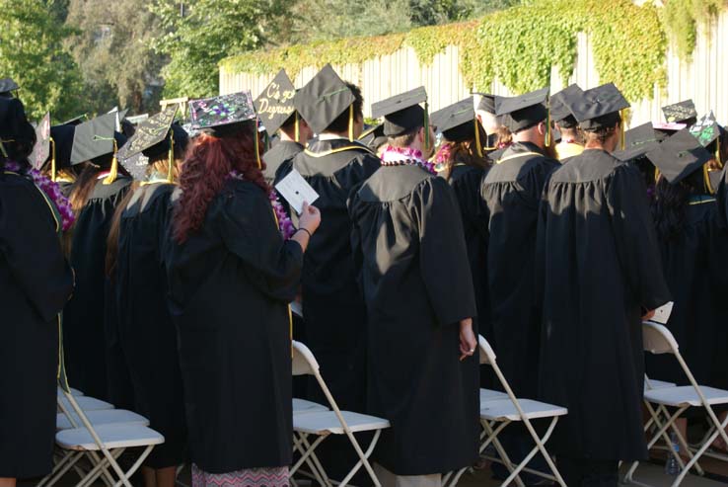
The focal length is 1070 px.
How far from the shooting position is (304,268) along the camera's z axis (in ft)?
19.4

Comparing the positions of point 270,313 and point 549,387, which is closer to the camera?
point 270,313

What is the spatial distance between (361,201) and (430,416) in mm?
1082

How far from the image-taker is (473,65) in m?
20.9

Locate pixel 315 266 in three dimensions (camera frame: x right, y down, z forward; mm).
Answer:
(-268, 124, 5875)

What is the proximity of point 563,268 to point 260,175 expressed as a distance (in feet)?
6.23

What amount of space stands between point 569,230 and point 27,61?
1132 inches

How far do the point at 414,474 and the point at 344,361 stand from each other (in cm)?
103

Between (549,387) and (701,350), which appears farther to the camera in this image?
(701,350)

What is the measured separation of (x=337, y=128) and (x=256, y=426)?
2.16 metres

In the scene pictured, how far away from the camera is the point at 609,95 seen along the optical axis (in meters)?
5.59

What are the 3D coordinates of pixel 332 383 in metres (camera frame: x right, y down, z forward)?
(-0.17, 0.76, 5.82)

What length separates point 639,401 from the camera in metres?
5.42

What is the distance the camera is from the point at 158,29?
54094mm

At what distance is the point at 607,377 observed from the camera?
5.42 meters

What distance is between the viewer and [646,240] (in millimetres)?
5277

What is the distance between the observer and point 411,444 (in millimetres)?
4930

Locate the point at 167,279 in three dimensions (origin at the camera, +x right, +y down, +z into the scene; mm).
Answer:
(-886, 160, 4824)

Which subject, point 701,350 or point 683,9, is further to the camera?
point 683,9

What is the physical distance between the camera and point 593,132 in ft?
18.2

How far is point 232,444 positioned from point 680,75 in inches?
544

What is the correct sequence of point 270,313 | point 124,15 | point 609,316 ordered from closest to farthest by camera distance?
point 270,313, point 609,316, point 124,15

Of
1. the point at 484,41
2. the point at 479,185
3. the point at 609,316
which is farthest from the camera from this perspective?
the point at 484,41
